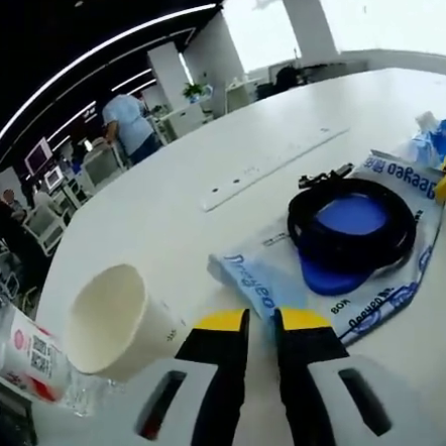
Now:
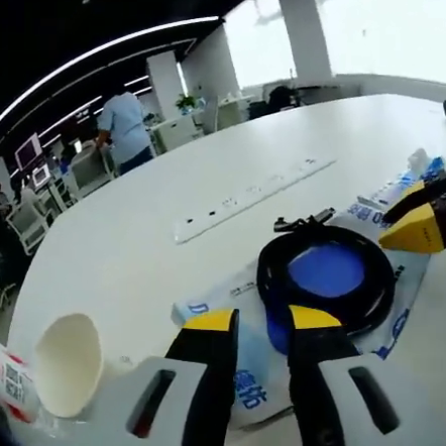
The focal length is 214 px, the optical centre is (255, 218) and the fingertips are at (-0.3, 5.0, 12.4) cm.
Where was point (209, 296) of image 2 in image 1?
[243, 248]
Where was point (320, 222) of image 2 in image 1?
[341, 176]
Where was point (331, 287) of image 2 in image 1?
[357, 227]
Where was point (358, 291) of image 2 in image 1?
[383, 229]
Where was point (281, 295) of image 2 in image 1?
[312, 239]
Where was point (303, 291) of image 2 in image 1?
[333, 232]
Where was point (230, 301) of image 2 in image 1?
[264, 250]
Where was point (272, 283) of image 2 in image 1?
[303, 231]
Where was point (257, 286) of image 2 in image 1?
[289, 234]
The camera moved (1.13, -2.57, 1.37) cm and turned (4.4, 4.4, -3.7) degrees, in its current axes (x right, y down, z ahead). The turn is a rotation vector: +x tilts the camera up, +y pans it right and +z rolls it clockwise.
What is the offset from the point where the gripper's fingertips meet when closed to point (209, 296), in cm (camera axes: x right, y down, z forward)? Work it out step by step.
Match in image 1: (243, 248)
Lens distortion: too large to triangulate
Depth ≈ 17.3 cm
Right of the camera ≈ -4.0 cm
Down from the camera ≈ 6.7 cm
From the fingertips = (right, down, depth) - fingertips = (-4.0, 6.7, 17.3) - (-0.3, 5.0, 12.4) = (-3.7, 1.7, 4.9) cm
Would closing now pinch that exact spot? no
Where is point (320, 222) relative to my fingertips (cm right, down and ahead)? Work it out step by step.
Match in image 1: (341, 176)
Lens distortion: too large to triangulate
Depth ≈ 19.2 cm
Right of the camera ≈ 6.0 cm
Down from the camera ≈ 0.4 cm
From the fingertips = (right, down, depth) - fingertips = (6.0, 0.4, 19.2) - (-0.3, 5.0, 12.4) = (6.3, -4.6, 6.8) cm
Would closing now pinch that exact spot? no
